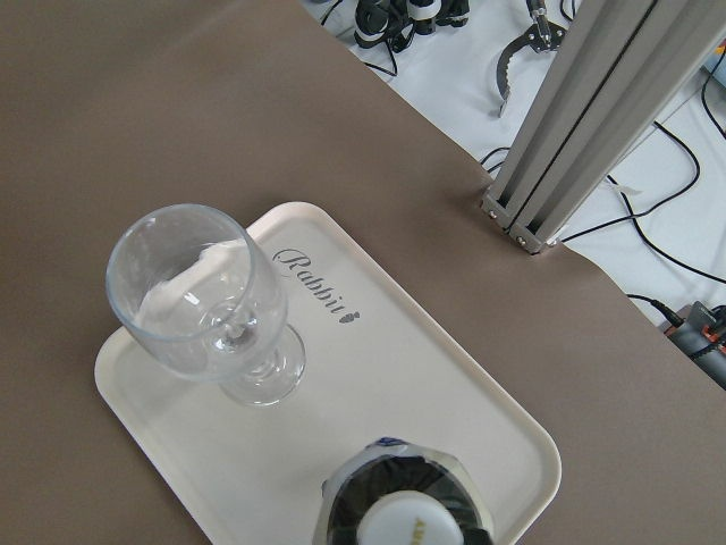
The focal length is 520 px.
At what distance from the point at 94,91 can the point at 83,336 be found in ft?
0.791

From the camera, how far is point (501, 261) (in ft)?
1.447

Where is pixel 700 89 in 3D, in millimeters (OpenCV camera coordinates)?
(411, -222, 638)

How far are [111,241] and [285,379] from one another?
19.3 cm

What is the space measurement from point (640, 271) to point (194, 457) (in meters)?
0.465

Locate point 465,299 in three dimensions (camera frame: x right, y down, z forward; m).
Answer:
(0.083, 0.023, 0.429)

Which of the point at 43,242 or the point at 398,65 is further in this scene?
the point at 398,65

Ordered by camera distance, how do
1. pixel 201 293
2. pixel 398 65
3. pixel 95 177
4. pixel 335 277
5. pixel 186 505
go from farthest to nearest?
pixel 398 65 → pixel 95 177 → pixel 335 277 → pixel 186 505 → pixel 201 293

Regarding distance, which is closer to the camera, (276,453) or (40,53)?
(276,453)

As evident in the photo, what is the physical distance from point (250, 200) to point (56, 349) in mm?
194

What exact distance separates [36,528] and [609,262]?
55.5 cm

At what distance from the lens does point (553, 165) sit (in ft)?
1.155

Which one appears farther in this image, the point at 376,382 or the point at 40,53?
the point at 40,53

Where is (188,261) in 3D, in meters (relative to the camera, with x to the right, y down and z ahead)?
(-0.084, -0.004, 0.250)

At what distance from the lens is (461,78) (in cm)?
63.2

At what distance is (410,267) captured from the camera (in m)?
0.438

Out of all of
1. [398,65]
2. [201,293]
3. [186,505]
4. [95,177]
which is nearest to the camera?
[201,293]

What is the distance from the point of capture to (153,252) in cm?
23.8

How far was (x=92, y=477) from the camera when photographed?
37.7 cm

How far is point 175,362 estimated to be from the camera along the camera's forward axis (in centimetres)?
24.1

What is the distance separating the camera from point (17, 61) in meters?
0.510

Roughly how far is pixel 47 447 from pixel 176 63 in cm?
36.0

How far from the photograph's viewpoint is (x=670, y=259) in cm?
55.3
